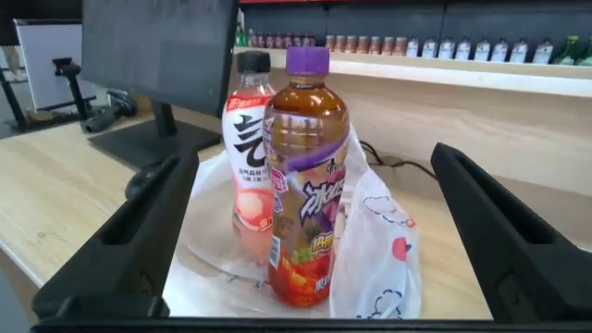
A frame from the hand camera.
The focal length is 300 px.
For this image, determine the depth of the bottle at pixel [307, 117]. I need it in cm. 20.2 centimetres
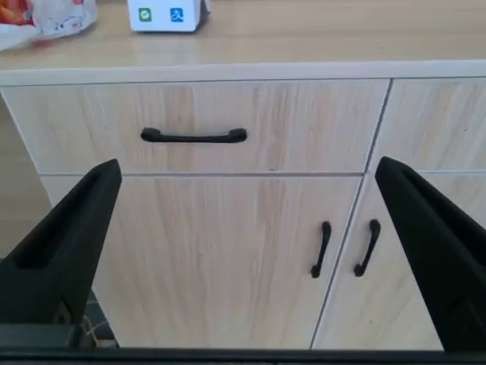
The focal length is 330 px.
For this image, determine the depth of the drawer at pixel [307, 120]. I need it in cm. 42.9 centimetres
